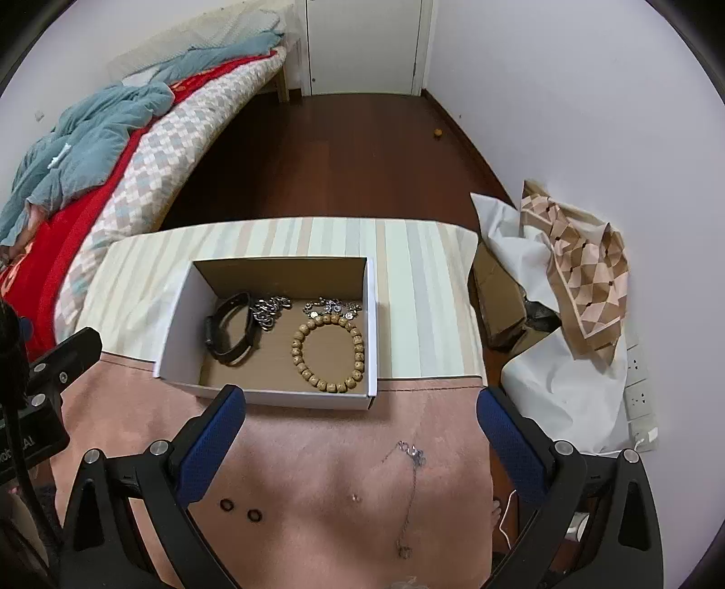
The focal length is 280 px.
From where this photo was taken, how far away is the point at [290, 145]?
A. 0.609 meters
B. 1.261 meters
B.

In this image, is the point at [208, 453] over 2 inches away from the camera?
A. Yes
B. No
A.

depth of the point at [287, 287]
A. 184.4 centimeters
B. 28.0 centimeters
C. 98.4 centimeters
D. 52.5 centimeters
B.

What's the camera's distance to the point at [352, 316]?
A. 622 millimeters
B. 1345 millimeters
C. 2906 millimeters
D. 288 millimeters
D.

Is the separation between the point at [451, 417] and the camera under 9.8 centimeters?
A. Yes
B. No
B.

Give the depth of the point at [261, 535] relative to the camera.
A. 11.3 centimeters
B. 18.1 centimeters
B.

